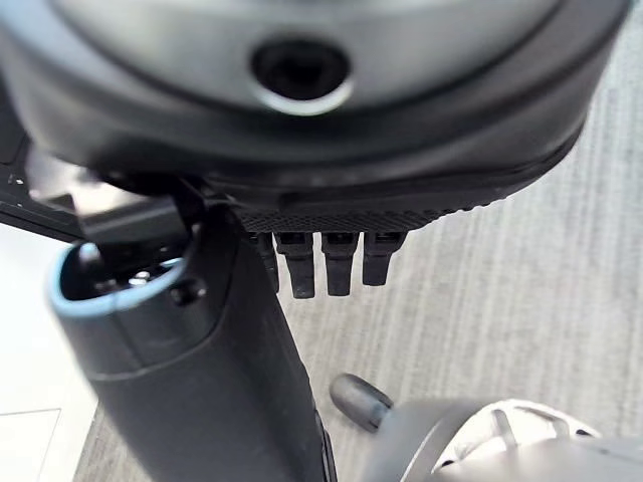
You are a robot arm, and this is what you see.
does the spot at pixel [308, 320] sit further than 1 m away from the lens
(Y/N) N
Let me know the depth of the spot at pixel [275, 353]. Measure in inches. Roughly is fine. Approx. 3 in
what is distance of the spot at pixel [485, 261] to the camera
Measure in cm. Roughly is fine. Approx. 57 cm
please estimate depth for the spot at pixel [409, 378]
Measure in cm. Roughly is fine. Approx. 58 cm
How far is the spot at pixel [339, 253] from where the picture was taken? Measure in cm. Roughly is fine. Approx. 15 cm
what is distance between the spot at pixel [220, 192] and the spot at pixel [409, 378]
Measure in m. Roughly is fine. Approx. 0.61 m
